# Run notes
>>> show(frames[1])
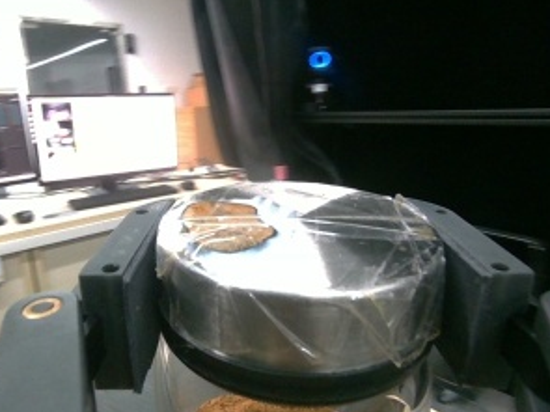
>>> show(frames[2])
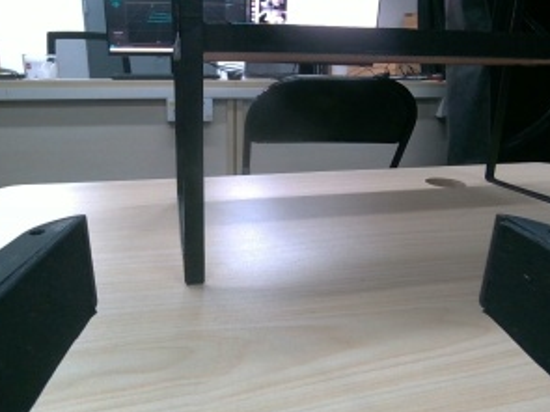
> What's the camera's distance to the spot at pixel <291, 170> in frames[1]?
1.59 m from the camera.
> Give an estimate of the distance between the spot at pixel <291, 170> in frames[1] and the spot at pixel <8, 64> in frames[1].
Around 2.33 m, point to point.
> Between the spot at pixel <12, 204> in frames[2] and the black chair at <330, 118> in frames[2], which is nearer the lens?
The closer one is the spot at pixel <12, 204> in frames[2].
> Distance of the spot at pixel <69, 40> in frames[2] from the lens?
Looks like 2.08 m.
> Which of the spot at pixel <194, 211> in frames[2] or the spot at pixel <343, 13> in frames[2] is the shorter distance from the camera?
It's the spot at pixel <194, 211> in frames[2].
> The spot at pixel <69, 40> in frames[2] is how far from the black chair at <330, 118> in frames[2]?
They're about 1.77 m apart.
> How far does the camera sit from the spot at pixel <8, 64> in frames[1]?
It's 2.65 m away.
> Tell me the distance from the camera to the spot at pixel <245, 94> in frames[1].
About 1.49 m.
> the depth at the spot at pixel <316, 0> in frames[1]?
That's 1.44 m.
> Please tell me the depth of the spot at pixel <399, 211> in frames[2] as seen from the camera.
The depth is 0.41 m.
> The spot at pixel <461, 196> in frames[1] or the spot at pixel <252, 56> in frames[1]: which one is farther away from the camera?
Looks like the spot at pixel <252, 56> in frames[1].
